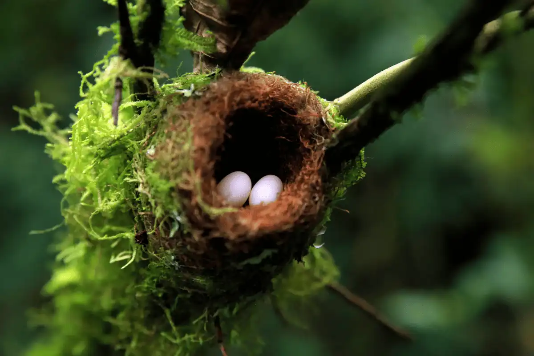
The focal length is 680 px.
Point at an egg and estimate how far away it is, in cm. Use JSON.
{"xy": [235, 188], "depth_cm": 23.2}
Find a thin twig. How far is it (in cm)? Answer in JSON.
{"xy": [367, 309], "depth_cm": 28.6}
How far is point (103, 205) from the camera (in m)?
0.234
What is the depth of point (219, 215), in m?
0.200
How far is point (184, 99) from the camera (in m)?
0.214
